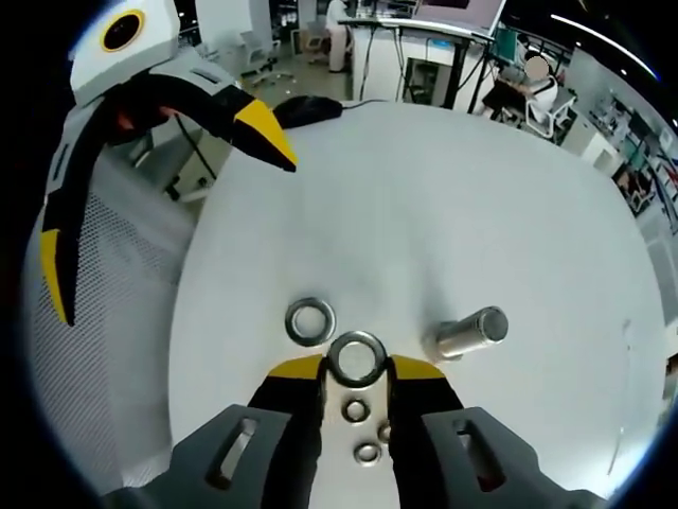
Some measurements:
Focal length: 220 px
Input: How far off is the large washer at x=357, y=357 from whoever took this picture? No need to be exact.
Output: 5 inches.
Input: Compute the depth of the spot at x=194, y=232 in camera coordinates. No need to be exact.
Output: 8 inches.
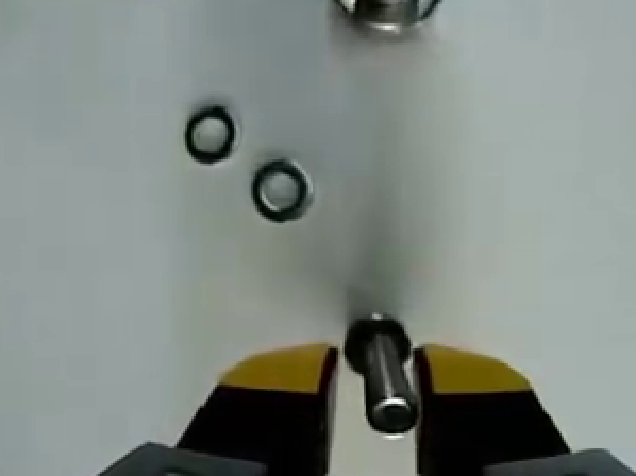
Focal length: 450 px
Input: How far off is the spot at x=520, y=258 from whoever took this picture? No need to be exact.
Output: 5 inches.
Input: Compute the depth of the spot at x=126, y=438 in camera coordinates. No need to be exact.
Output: 6 inches.
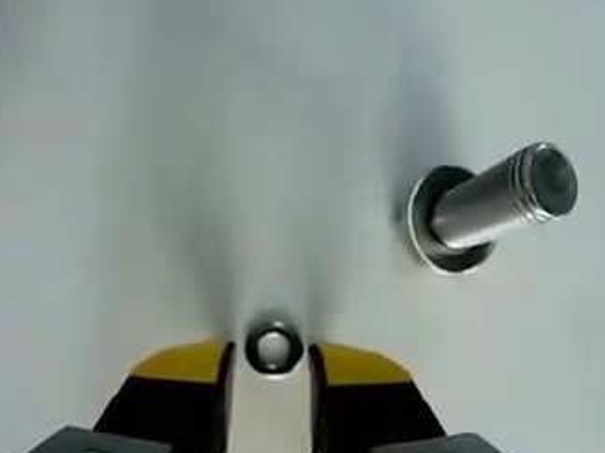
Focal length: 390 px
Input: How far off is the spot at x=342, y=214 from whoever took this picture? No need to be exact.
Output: 5 inches.
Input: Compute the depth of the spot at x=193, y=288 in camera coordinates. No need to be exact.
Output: 5 inches.
